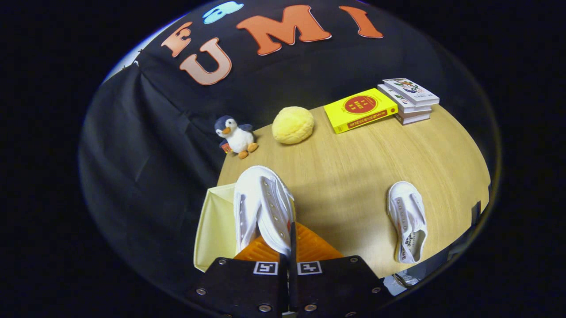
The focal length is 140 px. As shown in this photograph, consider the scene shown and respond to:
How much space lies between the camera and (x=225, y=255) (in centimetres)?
28.8

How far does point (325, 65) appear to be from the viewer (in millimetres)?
493

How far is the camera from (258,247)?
0.09 m

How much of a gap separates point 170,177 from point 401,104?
125.6 cm

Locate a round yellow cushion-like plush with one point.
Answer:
(292,125)

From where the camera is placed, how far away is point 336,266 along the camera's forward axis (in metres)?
0.06

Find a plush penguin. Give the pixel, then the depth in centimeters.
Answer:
(235, 135), 58.4 centimeters

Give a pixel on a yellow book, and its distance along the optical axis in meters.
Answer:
[361, 109], 0.442 meters

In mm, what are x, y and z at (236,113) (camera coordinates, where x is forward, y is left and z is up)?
(782, 307, 351)

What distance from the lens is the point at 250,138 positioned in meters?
0.62

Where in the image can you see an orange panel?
(309,247)

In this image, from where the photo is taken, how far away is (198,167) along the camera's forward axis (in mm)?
912

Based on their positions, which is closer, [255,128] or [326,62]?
[326,62]

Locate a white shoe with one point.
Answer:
[263,208]

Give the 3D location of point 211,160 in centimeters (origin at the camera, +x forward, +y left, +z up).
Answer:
(99.7, 57.8, 4.0)

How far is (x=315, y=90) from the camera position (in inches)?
24.46

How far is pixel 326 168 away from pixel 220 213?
0.34 m

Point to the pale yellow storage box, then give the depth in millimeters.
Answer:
(217, 225), 323 millimeters

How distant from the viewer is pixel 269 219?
0.367 feet

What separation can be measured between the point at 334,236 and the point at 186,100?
3.553 feet

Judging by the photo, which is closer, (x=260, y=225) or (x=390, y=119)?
(x=260, y=225)

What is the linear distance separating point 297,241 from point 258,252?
3.3 cm

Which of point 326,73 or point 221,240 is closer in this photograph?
point 221,240
